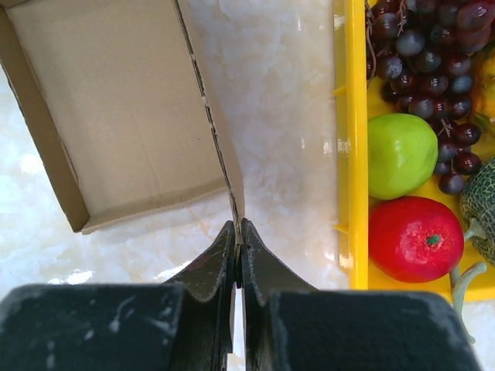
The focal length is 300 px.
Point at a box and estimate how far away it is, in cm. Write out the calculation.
Location: (117, 100)
Endpoints: (26, 122), (193, 73)
Apparent span = sqrt((193 - 26)^2 + (122 - 73)^2) = 174 px
Real span: about 14.0 cm
Depth = focal length * real span / apparent span = 300 * 14.0 / 174 = 24.1 cm
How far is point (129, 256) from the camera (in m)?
0.27
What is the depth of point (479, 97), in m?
0.25
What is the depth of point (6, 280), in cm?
26.0
